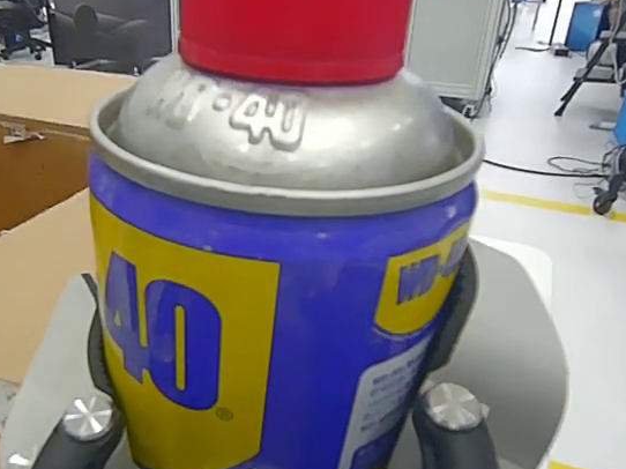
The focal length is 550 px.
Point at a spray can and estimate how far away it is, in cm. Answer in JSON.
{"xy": [283, 198], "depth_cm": 6.7}
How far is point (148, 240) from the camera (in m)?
0.076
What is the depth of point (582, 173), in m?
2.429
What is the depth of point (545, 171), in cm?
244.7
